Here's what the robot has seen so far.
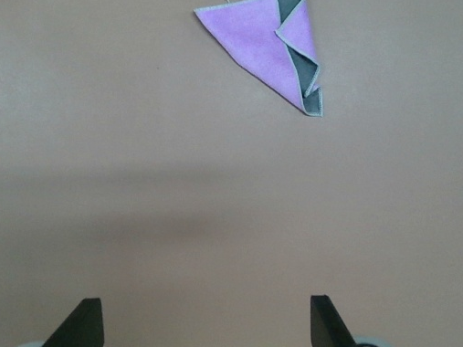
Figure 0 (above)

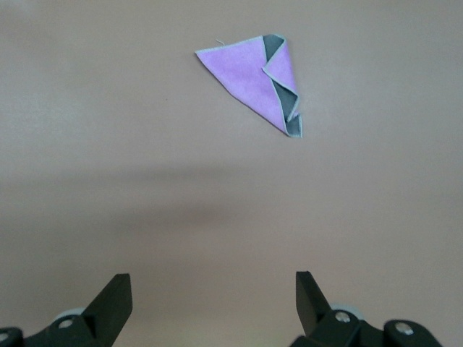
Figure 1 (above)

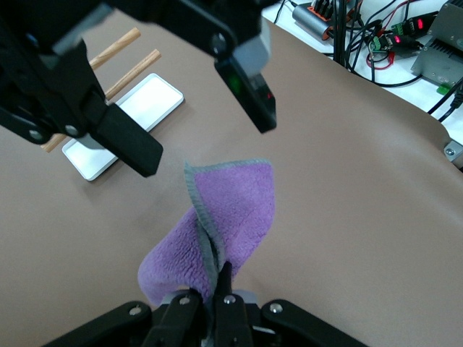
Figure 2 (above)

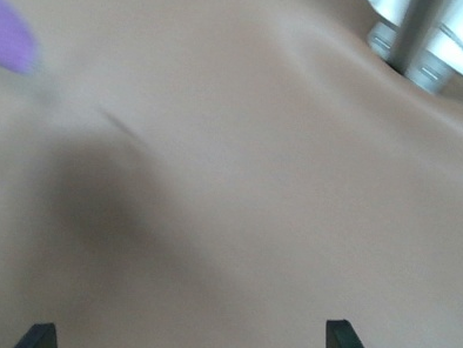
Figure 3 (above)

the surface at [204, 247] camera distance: 17.7 in
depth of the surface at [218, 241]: 17.7 in
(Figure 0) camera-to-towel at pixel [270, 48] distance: 23.0 in
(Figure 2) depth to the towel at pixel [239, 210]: 6.2 in
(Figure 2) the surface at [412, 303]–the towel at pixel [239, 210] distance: 13.3 in
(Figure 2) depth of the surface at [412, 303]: 14.1 in
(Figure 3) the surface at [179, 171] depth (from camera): 18.7 in
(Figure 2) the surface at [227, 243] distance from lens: 6.1 in
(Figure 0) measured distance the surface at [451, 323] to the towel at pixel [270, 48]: 23.5 in
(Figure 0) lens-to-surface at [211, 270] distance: 25.5 in
